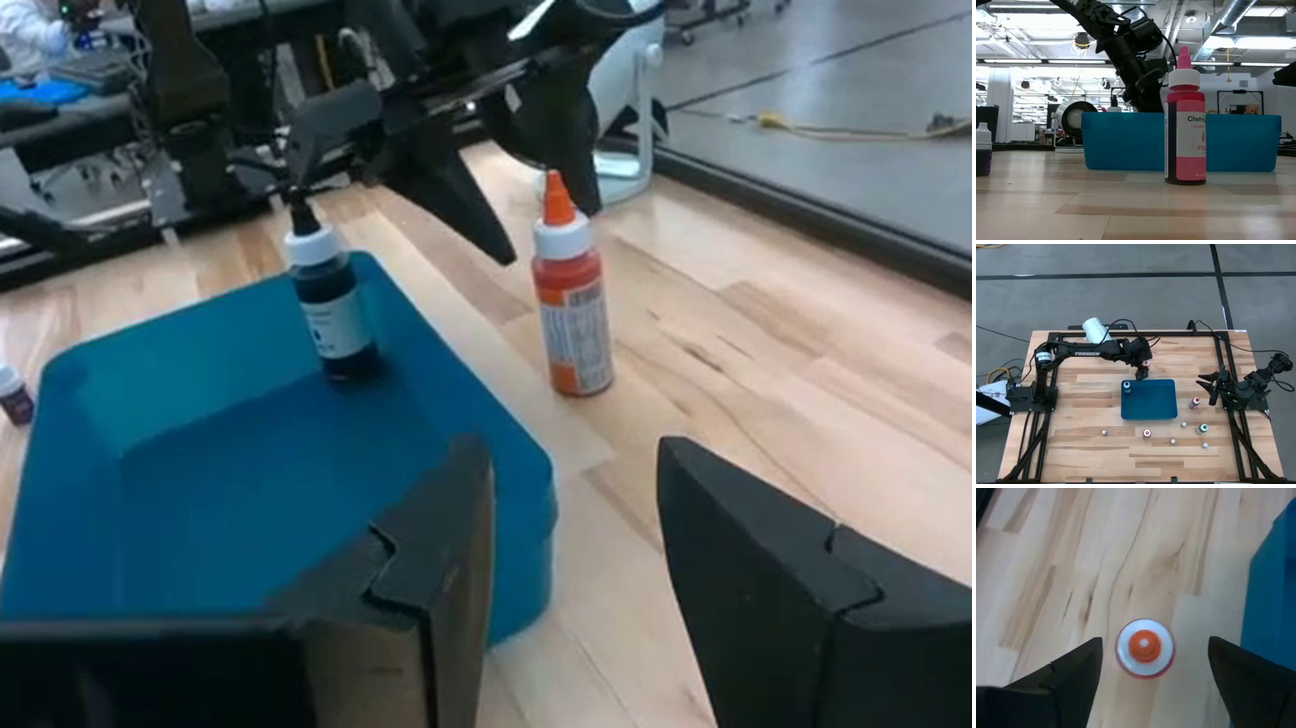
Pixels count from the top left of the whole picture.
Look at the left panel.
Prompt: Say whether the arm needs to shift left or right to align with the dark bottle at (329, 303). Return JSON.
Response: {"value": "left"}

Prompt: With 600 millimeters more along my pointing direction, would I still be short of the dark bottle at (329, 303)? Return JSON.
Response: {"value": false}

